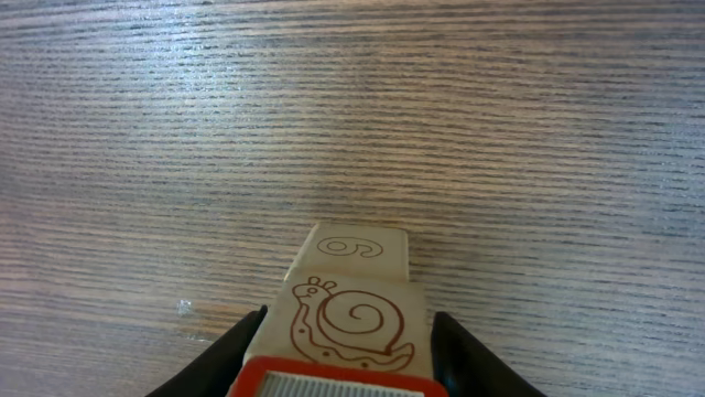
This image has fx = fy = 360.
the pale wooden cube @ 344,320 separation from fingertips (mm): 30
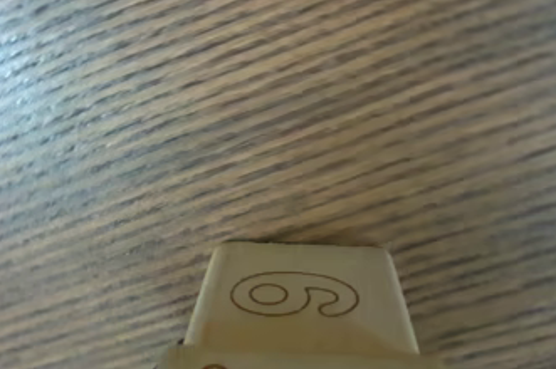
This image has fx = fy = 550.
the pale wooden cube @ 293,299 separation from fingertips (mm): 22
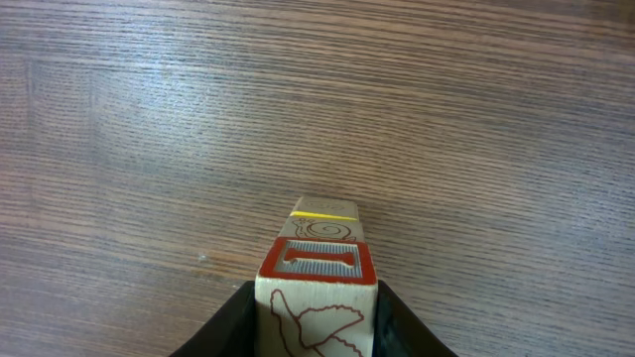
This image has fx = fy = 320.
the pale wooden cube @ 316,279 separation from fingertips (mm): 17
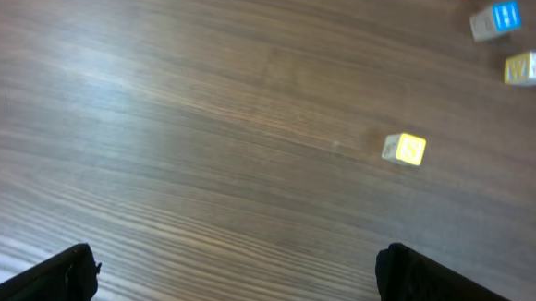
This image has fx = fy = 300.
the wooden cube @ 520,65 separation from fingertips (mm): 442
